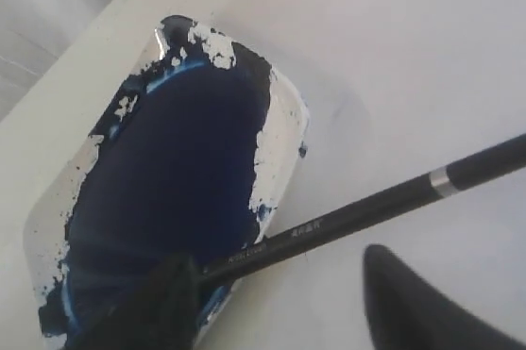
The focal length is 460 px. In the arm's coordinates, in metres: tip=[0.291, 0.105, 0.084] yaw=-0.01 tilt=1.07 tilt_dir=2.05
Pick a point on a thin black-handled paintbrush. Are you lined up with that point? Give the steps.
Thin black-handled paintbrush: pixel (346, 219)
Where the gripper would land if it went straight down: (417, 339)
Offset right in the image ~ -0.003 m
Offset up in the image ~ 0.037 m
Image right, in the arm's axes = (cos(yaw), sin(yaw)) = (cos(-0.01), sin(-0.01)) = (1.000, -0.010)
Image up, in the arm's axes = (-sin(yaw), cos(yaw)) = (0.010, 1.000)
Move = offset right * image right + offset up * image up = -0.003 * (1.000, -0.010) + 0.037 * (0.010, 1.000) = (-0.003, 0.037) m
Target = tip + move = (0.291, 0.105) + (-0.003, 0.037) = (0.288, 0.142) m
Length of the move = sqrt((-0.003)**2 + 0.037**2) = 0.037 m
Lined up (within 0.02 m)? 0.037 >= 0.02, so no
